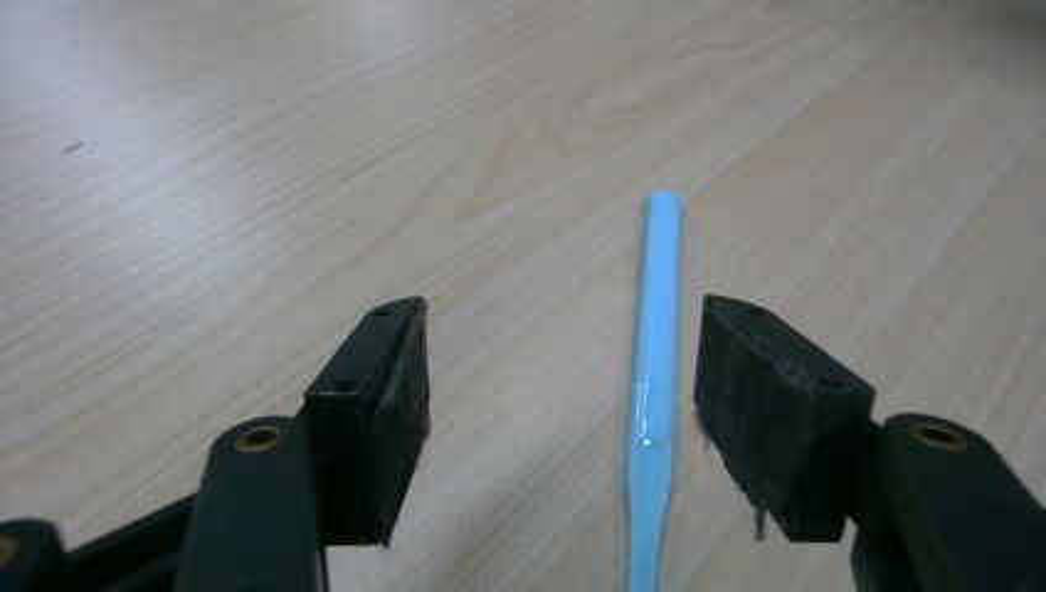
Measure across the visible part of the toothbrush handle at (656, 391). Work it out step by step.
Real span ≈ 1.3 cm
Opposite edges: (632, 390), (676, 392)
Span in pixels = √((676 − 632)² + (392 − 390)²) = 44 px
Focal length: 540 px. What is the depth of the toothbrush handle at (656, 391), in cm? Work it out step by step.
Distance = focal length × real span / span in pixels = 540 × 1.3 / 44 = 16.0 cm
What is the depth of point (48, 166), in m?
0.21
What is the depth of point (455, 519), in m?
0.13
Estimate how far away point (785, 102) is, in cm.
26.4
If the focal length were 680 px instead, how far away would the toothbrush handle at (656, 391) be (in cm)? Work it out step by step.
Distance = focal length × real span / span in pixels = 680 × 1.3 / 44 = 20.1 cm
